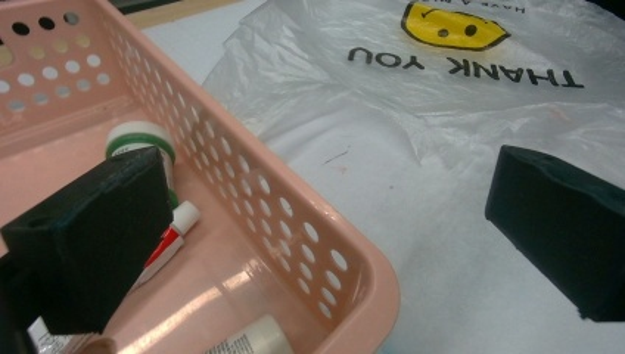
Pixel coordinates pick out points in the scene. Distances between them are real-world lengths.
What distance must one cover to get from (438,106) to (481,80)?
0.073m

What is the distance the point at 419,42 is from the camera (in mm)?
349

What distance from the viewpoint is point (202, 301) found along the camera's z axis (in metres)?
0.168

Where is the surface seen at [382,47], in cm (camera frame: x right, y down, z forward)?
(7.4, -13.7, 33.7)

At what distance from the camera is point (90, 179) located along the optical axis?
65mm

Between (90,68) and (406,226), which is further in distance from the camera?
(90,68)

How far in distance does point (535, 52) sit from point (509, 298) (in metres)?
0.305

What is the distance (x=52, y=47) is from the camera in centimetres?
22.6

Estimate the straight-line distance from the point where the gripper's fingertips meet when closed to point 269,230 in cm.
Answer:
6.4

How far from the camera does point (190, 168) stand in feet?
0.735

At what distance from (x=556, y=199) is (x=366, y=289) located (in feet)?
0.182

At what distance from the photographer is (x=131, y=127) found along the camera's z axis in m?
0.194

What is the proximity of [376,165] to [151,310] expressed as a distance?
6.67 inches

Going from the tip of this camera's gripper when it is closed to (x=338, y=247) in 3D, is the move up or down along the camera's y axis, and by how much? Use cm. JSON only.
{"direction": "down", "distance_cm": 2.9}

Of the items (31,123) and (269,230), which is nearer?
(269,230)

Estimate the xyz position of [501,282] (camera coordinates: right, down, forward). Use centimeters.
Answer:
(10.9, 6.1, 18.3)

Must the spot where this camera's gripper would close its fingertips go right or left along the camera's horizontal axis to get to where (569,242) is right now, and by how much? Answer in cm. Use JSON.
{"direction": "right", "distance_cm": 4.6}

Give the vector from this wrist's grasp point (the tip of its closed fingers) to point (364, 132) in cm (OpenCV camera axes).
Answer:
(3.8, -3.2, 15.3)

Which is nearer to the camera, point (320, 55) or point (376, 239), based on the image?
point (376, 239)

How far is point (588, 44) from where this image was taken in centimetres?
35.2

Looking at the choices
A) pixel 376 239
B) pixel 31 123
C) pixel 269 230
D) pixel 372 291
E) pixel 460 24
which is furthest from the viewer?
pixel 460 24

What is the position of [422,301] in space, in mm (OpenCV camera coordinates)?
(60, 68, 175)

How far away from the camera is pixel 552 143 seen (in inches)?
10.24

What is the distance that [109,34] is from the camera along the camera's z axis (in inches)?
9.03

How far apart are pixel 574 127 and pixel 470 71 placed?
0.337 ft

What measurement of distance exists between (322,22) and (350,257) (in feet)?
1.068

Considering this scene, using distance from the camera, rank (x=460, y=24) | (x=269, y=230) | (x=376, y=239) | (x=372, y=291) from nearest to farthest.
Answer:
(x=372, y=291), (x=269, y=230), (x=376, y=239), (x=460, y=24)
